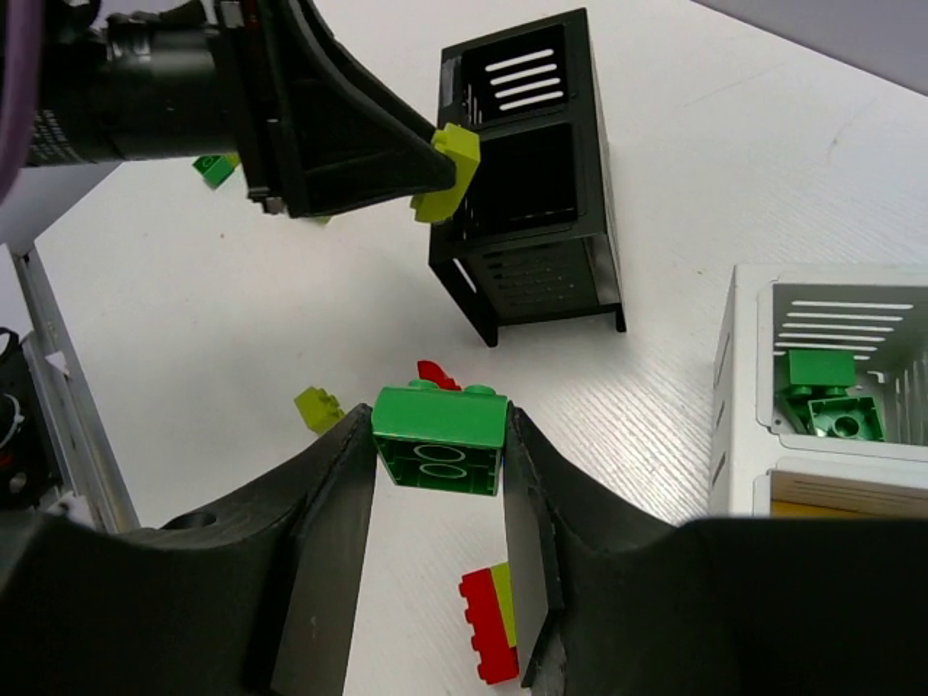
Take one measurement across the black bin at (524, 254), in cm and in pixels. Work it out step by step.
Real span ≈ 20.9 cm
Edges: (502, 32), (530, 322)
Span in the image = √((530 - 502)² + (322 - 32)²) = 291 px
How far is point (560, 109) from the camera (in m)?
0.35
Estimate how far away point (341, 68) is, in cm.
28.3
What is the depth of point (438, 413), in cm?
13.4
